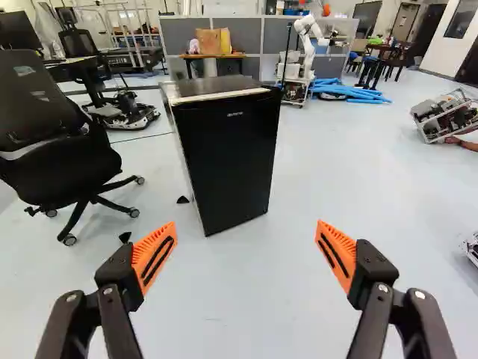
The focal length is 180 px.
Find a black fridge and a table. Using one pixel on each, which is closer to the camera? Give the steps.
Black fridge: pixel (232, 160), depth ≈ 85.5 cm
Table: pixel (217, 56), depth ≈ 254.6 cm
Compare the depths: 85.5 < 254.6
Closer to the camera: black fridge
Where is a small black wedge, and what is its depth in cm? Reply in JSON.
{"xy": [183, 199], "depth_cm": 138.3}
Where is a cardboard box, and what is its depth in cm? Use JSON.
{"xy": [208, 41], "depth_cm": 238.6}
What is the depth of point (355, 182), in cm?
156.1
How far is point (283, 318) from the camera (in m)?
0.82
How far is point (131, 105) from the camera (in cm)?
235.6
